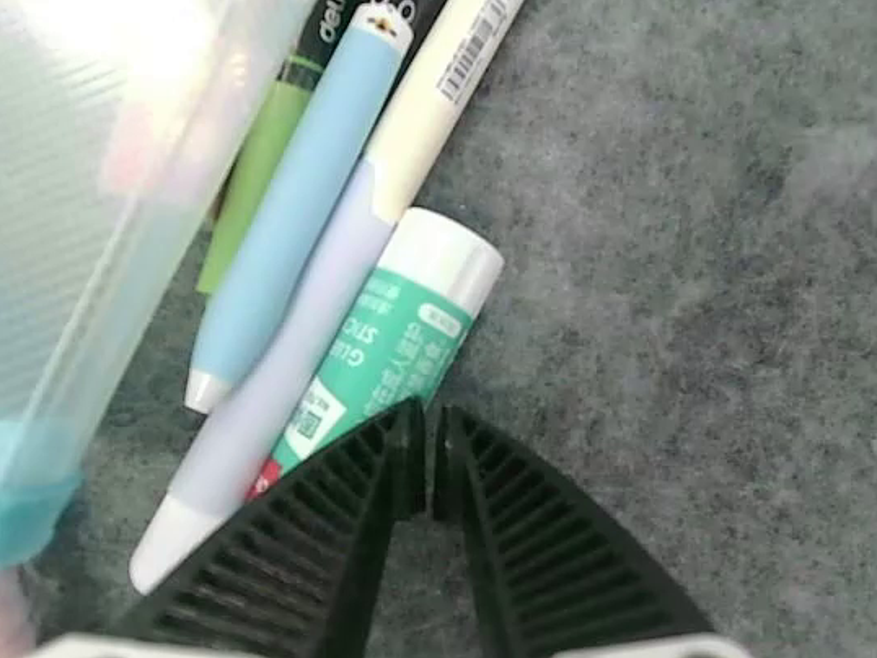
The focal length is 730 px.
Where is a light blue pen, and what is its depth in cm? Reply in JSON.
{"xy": [315, 155], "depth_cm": 12.8}
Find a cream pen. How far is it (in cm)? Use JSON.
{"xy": [436, 80], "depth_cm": 13.2}
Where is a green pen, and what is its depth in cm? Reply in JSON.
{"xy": [253, 173], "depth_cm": 13.0}
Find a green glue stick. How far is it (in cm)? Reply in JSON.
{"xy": [387, 347], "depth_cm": 12.3}
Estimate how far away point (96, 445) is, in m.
0.129
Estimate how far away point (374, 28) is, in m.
0.130
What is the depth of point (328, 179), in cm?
12.8
